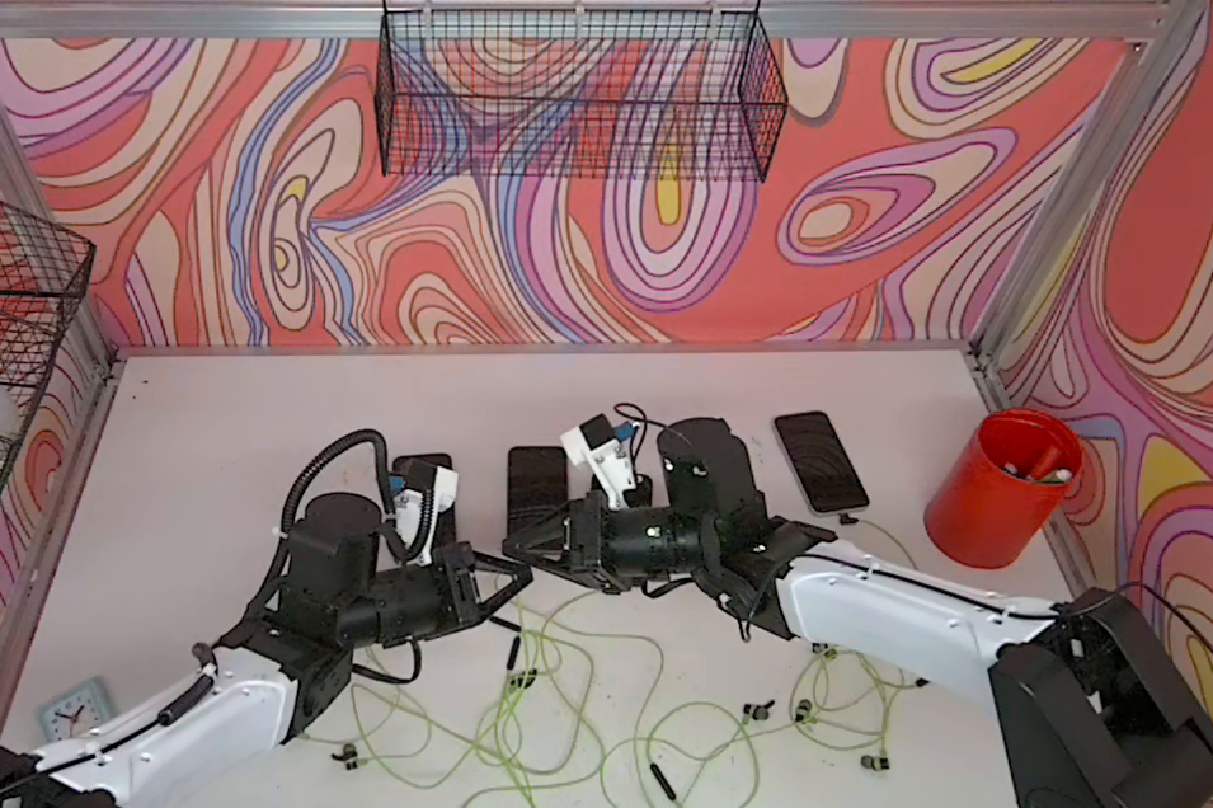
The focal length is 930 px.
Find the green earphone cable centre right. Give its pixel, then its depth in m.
(647, 736), 0.899 m
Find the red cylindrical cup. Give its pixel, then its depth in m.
(1016, 468), 1.013 m
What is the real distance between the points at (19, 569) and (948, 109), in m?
1.161
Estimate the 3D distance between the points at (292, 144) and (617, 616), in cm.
63.3
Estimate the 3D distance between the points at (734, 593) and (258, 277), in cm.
76.3
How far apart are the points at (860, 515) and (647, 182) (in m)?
0.457
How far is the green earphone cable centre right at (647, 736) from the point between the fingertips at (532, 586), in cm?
21.2
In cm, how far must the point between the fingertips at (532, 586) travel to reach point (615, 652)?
19.1
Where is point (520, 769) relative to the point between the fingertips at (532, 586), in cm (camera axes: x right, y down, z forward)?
-1.0, 18.3, 6.6
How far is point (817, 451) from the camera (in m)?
1.123
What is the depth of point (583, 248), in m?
1.158
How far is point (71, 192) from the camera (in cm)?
106.9
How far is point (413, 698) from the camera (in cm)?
91.7
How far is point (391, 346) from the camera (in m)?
1.261
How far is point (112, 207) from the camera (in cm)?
109.5
